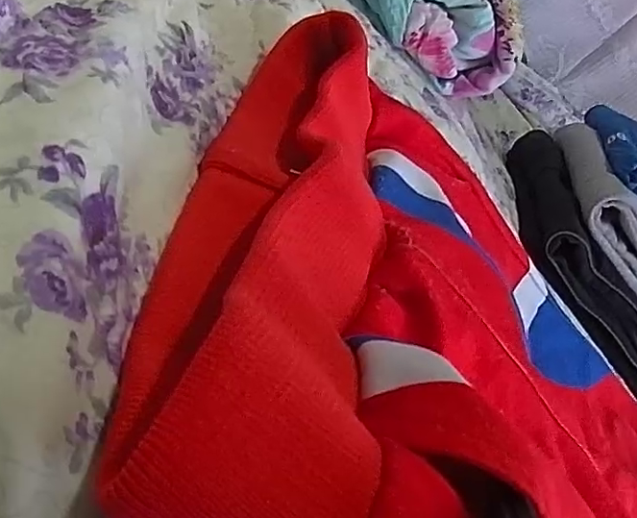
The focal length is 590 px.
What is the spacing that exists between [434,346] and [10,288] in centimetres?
10.8

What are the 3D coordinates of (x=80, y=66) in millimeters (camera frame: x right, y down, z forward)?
(-60, -50, 135)

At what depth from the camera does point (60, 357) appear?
89mm

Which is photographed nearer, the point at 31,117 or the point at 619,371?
the point at 31,117

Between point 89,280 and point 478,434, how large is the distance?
0.078m

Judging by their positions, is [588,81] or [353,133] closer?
[353,133]

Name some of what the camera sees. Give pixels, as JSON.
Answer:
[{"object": "red pants", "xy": [382, 337]}]

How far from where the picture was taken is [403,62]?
0.424 m

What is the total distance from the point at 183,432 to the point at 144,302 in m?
0.039

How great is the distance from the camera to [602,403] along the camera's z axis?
0.401 meters

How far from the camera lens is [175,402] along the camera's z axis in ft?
0.273

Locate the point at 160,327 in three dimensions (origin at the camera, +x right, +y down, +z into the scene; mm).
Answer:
(-30, 12, 108)

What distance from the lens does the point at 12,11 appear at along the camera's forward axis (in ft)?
0.433

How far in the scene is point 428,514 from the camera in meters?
0.089

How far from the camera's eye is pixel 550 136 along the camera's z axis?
60.3 cm

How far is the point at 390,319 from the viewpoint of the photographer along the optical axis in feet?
0.505

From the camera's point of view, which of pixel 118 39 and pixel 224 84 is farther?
pixel 224 84

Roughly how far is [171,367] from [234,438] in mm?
22
